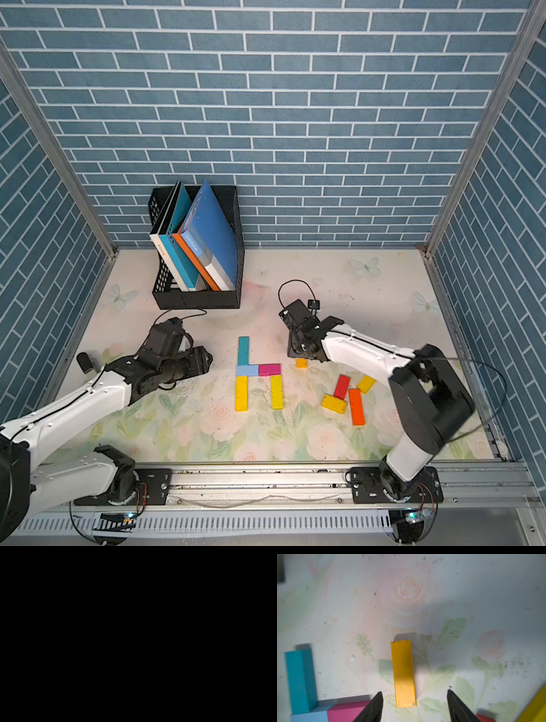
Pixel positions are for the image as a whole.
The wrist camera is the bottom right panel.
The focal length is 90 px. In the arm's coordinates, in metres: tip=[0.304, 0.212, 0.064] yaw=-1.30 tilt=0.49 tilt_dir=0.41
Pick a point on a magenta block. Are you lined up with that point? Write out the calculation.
Magenta block: at (346, 710)
Spot straight below the gripper: (417, 674)
Error right in the image ≈ -0.105 m
Error up in the image ≈ -0.050 m
Image right, in the arm's axes = (cos(yaw), sin(yaw)) = (cos(-1.30), sin(-1.30)) = (0.267, -0.964)
Image up, in the arm's axes = (-sin(yaw), cos(yaw)) = (0.964, 0.267)
Move = error right × image right + error up × image up = -0.105 × (0.267, -0.964) + (-0.050) × (0.964, 0.267) = (-0.076, 0.088) m
New position = tip + move = (0.304, 0.212) + (-0.076, 0.088) = (0.228, 0.300) m
Length of the move = √((-0.076)² + 0.088²) = 0.116 m
Lined up (within 0.02 m)? 0.116 ≥ 0.02, so no
